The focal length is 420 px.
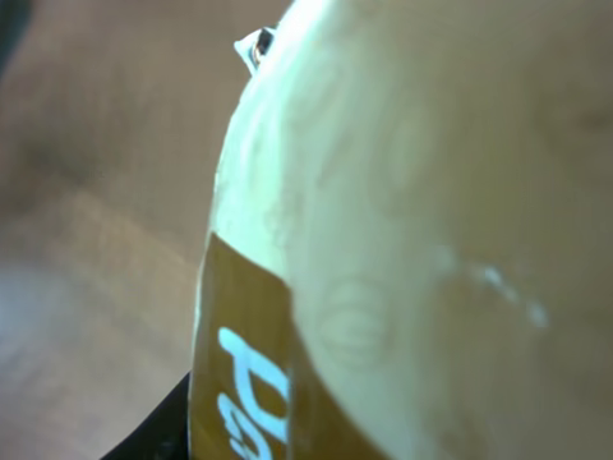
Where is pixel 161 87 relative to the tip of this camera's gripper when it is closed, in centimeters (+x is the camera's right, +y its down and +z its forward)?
(-14.0, -17.0, 30.1)

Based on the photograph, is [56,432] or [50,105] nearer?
[56,432]

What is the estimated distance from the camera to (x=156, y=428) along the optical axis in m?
0.063

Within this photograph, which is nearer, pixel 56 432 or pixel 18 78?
pixel 56 432

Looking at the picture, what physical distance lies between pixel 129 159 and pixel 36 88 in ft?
0.524

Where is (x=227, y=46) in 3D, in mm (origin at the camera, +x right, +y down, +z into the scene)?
(-72, -168, 381)

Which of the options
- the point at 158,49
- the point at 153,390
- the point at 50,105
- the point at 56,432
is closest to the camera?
the point at 153,390

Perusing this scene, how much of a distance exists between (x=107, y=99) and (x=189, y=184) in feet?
0.455

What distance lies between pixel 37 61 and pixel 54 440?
38.4cm

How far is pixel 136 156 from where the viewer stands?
39.0 centimetres

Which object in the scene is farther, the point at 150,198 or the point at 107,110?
the point at 107,110

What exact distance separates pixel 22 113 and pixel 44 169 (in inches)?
3.07

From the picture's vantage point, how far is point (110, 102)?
412 mm

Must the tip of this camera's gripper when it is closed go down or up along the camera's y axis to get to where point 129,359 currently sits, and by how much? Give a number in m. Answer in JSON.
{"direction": "down", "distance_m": 0.076}

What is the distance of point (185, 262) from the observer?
354mm

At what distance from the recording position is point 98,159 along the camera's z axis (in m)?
0.403

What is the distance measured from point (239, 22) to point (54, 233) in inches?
10.53

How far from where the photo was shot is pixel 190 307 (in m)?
0.346

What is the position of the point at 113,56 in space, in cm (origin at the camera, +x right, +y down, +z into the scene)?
(-19.6, -17.6, 42.2)

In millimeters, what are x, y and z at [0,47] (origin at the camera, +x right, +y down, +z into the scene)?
(-328, -196, 450)

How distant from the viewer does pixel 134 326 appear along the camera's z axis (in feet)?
1.178

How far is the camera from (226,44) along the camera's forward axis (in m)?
0.382

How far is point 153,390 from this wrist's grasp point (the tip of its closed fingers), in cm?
29.5

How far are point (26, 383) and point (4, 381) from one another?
2.7 centimetres

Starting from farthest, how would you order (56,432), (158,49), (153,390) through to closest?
1. (158,49)
2. (56,432)
3. (153,390)

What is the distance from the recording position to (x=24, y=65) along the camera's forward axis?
46.0 cm
